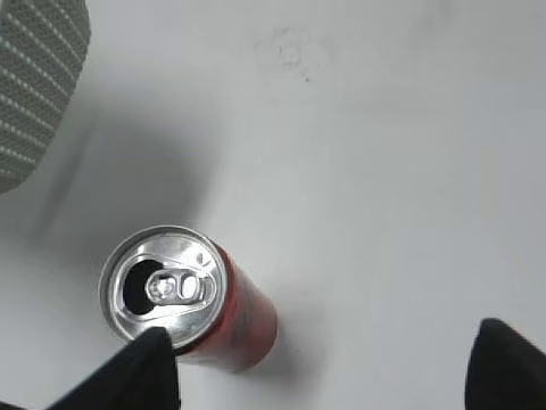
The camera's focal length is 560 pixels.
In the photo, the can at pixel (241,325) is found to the left of the gripper.
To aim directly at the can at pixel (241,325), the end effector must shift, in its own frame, down.
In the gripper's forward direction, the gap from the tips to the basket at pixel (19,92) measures 0.167 m.
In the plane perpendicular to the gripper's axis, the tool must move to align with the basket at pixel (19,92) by 0.134 m to the left and 0.034 m up.
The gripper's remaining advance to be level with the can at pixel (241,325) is 0.127 m.
